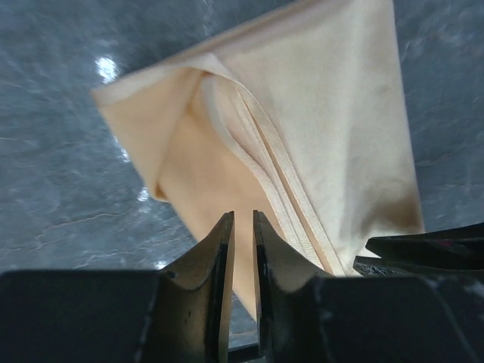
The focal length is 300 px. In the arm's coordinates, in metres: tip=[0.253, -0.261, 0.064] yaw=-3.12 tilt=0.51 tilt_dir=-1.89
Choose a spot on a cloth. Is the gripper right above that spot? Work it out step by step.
Cloth: pixel (277, 117)
Where the gripper would land: (229, 181)
Error right in the image ≈ 0.032 m
Error up in the image ≈ 0.040 m
Image right, in the arm's axes = (cos(yaw), sin(yaw)) = (cos(-3.12), sin(-3.12)) = (-1.000, -0.022)
Image up, in the arm's axes = (-sin(yaw), cos(yaw)) = (0.022, -1.000)
Move = error right × image right + error up × image up = 0.032 × (-1.000, -0.022) + 0.040 × (0.022, -1.000) = (-0.031, -0.041) m
Goal = tip + move = (0.253, -0.261) + (-0.031, -0.041) = (0.222, -0.302) m
Length of the move = √((-0.031)² + (-0.041)²) = 0.051 m
Lined up (within 0.02 m)? 0.051 ≥ 0.02, so no
